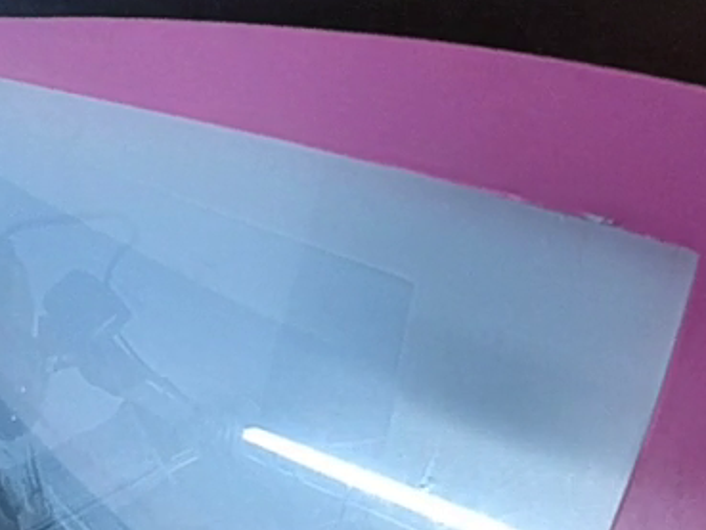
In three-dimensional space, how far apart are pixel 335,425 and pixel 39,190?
14.2 centimetres
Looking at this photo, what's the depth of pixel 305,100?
11.7 centimetres
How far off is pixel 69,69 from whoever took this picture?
17.3 centimetres
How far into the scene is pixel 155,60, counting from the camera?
14.5 centimetres
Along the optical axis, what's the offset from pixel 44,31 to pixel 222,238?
-3.3 centimetres
